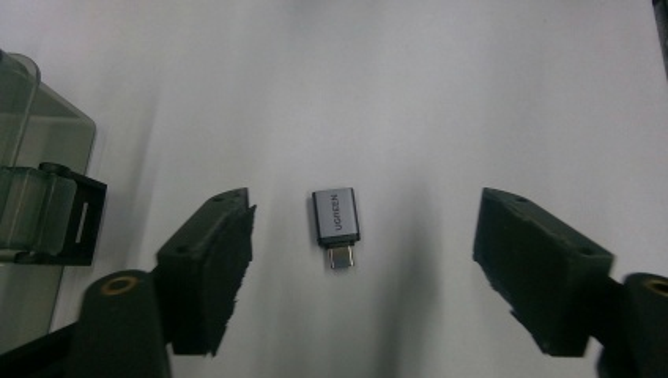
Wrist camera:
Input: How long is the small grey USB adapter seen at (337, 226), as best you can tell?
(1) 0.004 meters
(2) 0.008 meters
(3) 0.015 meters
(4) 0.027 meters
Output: 4
